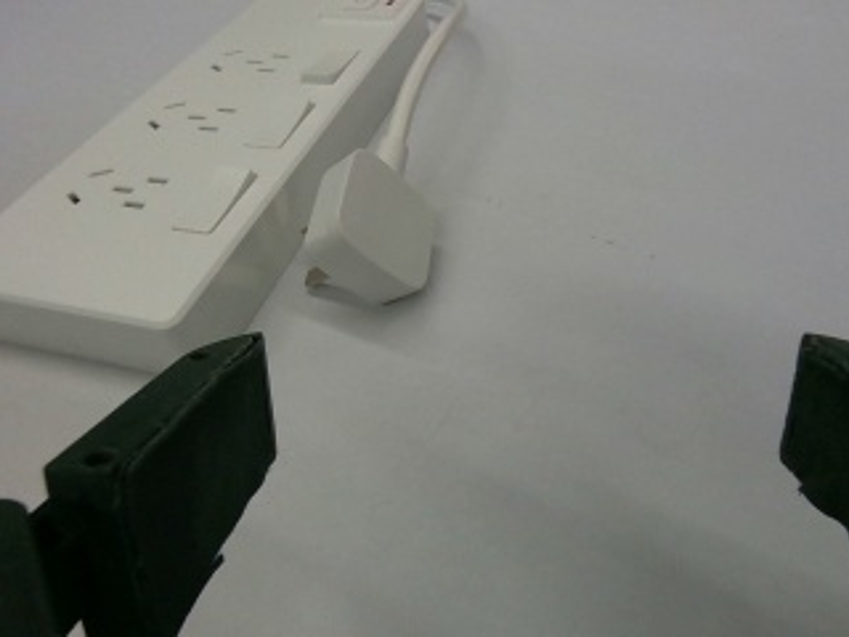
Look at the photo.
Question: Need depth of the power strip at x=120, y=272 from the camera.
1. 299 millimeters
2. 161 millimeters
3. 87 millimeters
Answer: 2

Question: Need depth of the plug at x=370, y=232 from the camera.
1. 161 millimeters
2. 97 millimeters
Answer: 1

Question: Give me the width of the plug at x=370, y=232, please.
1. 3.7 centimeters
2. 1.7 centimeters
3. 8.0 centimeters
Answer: 1

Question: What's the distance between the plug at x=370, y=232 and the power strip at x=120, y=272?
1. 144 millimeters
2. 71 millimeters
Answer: 2

